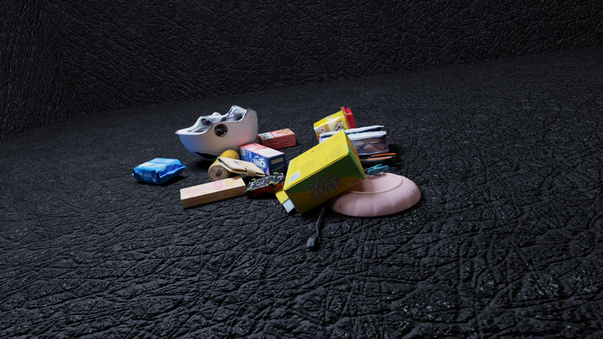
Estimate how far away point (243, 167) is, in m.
1.14
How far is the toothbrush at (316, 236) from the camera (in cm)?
82.0
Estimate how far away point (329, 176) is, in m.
0.92
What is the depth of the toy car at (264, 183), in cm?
102.6
